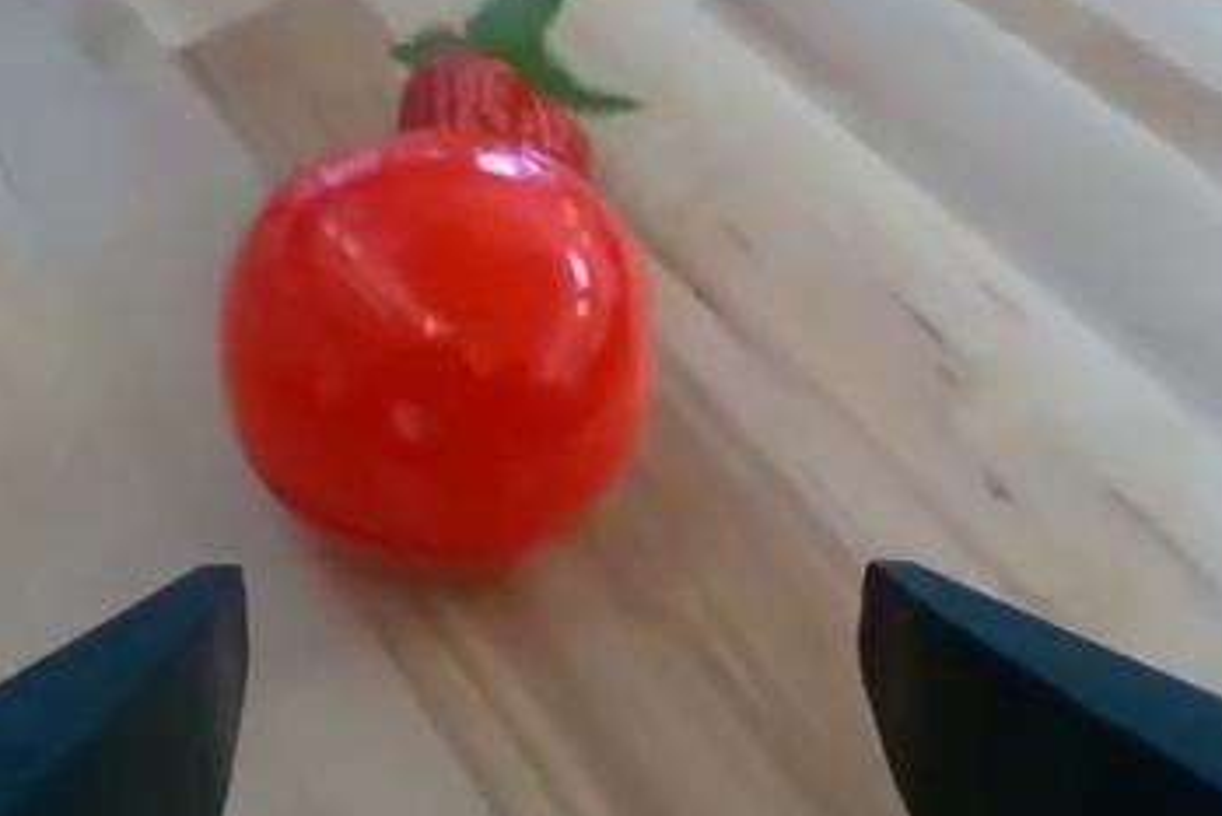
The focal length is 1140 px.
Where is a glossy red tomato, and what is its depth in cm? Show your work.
Location: (432, 330)
Opposite edges: (437, 134), (437, 562)
Span in the image = 562 - 134 = 428 px
Physical span ≈ 5.1 cm
Distance from the camera = focal length × physical span / span in the image = 1140 × 5.1 / 428 = 13.6 cm
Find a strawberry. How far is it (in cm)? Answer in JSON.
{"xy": [495, 92], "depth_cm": 16.1}
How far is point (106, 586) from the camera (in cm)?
15.2
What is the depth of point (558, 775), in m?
0.138
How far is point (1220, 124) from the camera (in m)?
0.199
